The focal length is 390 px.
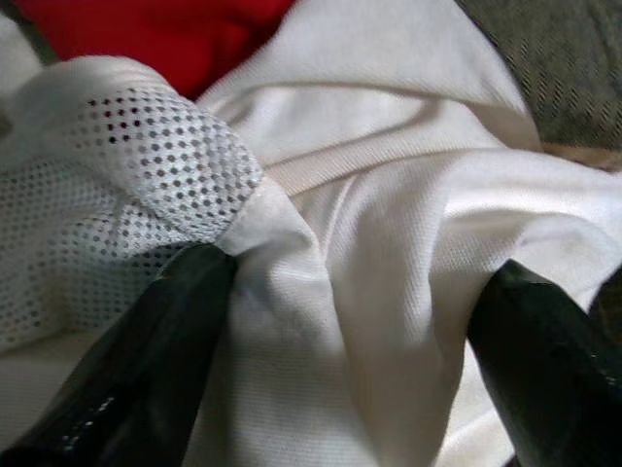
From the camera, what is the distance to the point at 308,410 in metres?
0.081

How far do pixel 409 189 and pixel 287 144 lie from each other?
0.033m

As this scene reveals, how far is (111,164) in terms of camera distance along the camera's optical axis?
8.4cm

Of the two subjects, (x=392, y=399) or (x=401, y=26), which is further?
(x=401, y=26)

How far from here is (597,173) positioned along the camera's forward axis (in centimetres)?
10.9

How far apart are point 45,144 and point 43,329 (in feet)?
0.148

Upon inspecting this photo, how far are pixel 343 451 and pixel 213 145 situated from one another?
0.070m

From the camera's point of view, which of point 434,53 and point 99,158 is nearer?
point 99,158

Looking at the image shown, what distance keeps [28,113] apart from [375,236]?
0.085 m

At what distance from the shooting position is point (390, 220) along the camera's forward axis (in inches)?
3.58

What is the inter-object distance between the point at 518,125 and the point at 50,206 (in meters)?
0.126

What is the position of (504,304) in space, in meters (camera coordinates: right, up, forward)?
(0.038, -0.014, 0.075)

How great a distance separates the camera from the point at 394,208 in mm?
92

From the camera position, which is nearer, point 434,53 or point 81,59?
point 81,59

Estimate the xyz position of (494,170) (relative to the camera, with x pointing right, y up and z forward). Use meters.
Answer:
(0.047, 0.015, 0.098)

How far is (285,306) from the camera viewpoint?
8.6 centimetres

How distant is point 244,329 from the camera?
90 millimetres

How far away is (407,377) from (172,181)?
66 mm

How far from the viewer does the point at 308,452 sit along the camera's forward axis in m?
0.079

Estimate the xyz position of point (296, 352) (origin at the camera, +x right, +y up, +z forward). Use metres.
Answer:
(-0.002, -0.027, 0.085)

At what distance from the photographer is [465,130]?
10.7 centimetres
